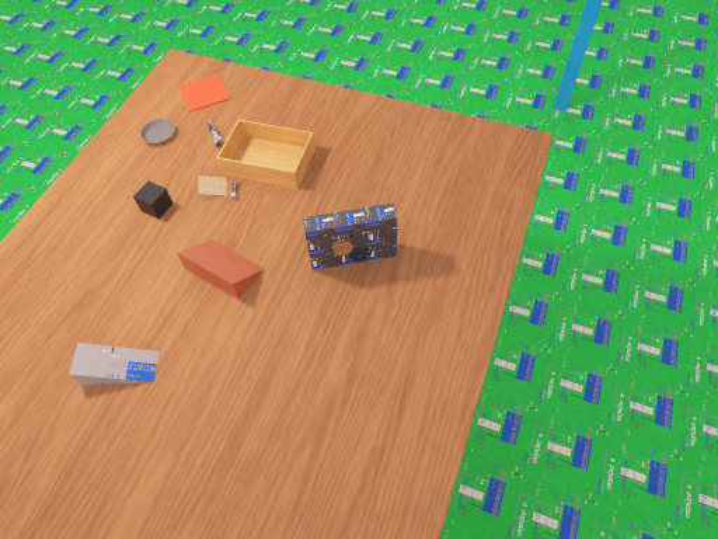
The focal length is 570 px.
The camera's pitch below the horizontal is 57 deg.
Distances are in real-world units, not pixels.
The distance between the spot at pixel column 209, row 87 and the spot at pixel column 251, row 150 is 11 inches.
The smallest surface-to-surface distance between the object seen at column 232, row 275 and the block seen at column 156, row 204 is 5 inches.
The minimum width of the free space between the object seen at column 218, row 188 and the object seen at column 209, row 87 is 10 inches.
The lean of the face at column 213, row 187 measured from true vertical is 71 deg.
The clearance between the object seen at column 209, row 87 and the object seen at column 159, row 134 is 2 inches.
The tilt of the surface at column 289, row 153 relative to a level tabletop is 0 deg.
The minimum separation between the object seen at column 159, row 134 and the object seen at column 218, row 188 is 6 inches.
